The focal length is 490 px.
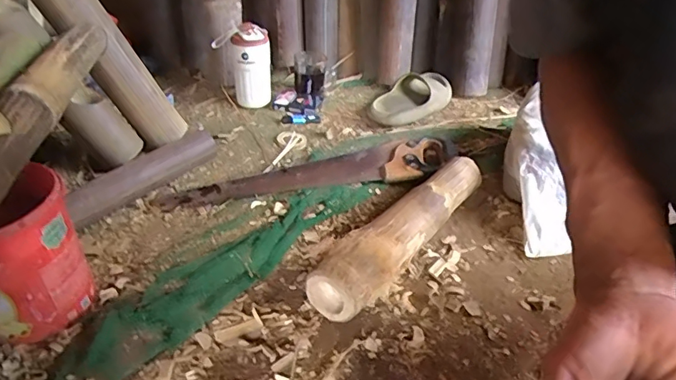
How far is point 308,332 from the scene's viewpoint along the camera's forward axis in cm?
56.5

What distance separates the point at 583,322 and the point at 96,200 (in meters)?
0.618

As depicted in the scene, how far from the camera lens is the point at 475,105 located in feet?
3.667

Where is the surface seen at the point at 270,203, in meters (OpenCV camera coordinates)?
(-0.103, 0.021, 0.748)

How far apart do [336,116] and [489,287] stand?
0.517 meters

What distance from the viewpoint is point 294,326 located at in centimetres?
57.1

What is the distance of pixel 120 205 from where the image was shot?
723 millimetres

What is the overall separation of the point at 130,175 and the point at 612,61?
2.088 feet

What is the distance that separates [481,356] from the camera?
55.2cm

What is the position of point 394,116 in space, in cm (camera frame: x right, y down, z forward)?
(11.4, -14.8, 99.6)

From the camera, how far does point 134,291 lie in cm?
58.2

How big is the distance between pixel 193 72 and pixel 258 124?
0.306 metres

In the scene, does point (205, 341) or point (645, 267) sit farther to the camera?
point (205, 341)

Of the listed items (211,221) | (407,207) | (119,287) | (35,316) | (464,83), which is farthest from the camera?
(464,83)

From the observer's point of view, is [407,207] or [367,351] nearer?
[367,351]

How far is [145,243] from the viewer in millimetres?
679

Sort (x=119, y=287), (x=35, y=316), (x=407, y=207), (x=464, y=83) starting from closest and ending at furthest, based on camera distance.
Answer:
(x=35, y=316) → (x=119, y=287) → (x=407, y=207) → (x=464, y=83)

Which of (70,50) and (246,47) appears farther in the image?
(246,47)

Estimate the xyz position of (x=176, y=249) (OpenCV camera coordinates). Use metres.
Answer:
(-0.218, 0.081, 0.657)

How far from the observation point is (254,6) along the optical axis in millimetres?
1143

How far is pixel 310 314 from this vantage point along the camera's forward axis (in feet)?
1.934

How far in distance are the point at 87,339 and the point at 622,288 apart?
49.5 cm

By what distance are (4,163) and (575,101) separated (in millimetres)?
488
